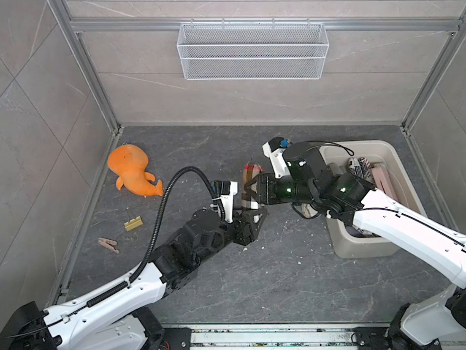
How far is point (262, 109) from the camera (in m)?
1.216
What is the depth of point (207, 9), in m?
0.908
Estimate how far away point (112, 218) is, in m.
0.973
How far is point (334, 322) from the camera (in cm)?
78.8
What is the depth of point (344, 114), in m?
1.251
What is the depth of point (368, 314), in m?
0.799
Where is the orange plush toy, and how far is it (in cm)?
(129, 162), 101.6 cm
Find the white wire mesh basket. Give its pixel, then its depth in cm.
(199, 44), 93.8 cm
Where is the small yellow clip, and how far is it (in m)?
(137, 222), 0.953 m
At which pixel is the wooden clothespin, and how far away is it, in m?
(110, 244), 0.912 m
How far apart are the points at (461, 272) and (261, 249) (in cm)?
55.5
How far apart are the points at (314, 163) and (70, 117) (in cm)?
81.4
